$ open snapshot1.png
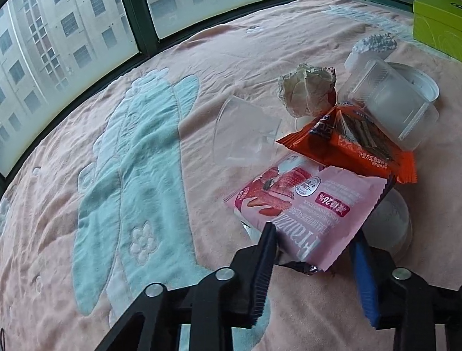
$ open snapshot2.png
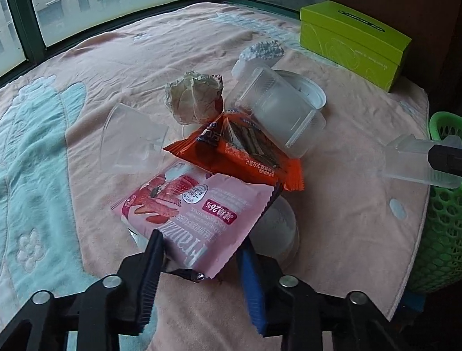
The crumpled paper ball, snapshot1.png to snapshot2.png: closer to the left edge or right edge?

left edge

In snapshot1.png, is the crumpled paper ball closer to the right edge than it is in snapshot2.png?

yes

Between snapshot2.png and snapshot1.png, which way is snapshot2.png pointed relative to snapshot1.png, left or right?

right

